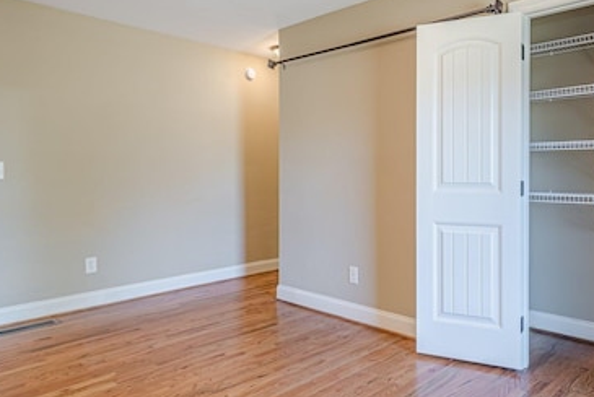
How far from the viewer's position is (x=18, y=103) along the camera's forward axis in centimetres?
386

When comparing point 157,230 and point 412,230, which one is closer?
point 412,230

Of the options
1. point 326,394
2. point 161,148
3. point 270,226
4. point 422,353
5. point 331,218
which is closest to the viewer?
point 326,394

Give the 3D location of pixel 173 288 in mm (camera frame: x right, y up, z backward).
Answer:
(-1190, -883, -4748)

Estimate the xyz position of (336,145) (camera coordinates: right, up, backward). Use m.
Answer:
(0.34, 0.44, -3.81)

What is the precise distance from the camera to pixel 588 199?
2892 mm

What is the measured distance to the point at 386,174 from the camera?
3.45m

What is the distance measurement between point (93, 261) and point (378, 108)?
111 inches

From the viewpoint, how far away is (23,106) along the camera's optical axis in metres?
3.88

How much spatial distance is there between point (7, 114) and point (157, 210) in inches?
56.8

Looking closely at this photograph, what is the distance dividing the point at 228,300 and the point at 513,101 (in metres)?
3.00

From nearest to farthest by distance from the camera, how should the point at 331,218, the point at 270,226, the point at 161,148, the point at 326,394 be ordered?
the point at 326,394 → the point at 331,218 → the point at 161,148 → the point at 270,226

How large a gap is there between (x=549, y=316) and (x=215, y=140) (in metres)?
3.55

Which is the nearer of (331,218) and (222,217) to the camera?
(331,218)

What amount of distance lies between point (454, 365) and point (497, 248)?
2.53ft

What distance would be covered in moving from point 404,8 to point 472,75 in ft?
2.96

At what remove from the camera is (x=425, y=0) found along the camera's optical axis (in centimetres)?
314

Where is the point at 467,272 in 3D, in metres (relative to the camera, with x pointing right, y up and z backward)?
(1.07, -0.46, -2.80)

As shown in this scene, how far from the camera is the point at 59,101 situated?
4.05 meters

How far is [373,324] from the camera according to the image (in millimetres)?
3567

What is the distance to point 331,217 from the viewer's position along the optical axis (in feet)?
12.8

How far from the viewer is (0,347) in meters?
3.38

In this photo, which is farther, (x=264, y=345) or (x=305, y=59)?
(x=305, y=59)
